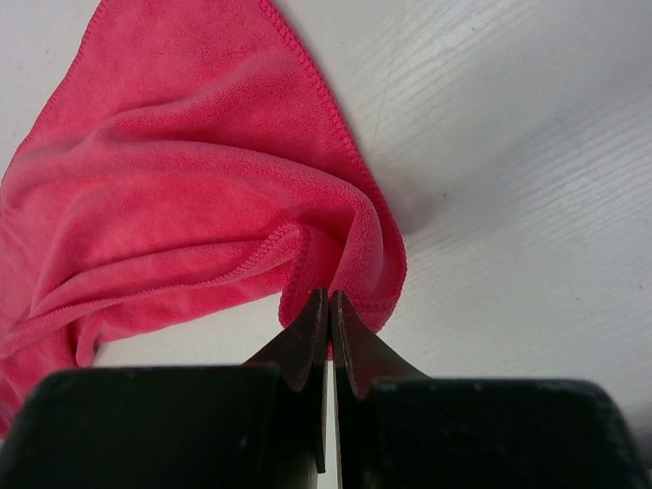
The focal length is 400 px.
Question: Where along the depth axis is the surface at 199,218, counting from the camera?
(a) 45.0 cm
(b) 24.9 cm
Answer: b

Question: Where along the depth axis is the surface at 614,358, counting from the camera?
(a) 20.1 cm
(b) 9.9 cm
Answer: a

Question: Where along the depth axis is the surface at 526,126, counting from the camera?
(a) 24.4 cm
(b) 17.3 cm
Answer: b

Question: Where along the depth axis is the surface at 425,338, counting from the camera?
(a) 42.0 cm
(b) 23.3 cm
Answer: b

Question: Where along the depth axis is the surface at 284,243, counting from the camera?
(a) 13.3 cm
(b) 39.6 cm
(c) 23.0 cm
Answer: c

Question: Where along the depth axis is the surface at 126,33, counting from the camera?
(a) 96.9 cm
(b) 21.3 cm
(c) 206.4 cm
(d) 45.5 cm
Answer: b

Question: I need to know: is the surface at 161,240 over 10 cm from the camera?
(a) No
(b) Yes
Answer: b

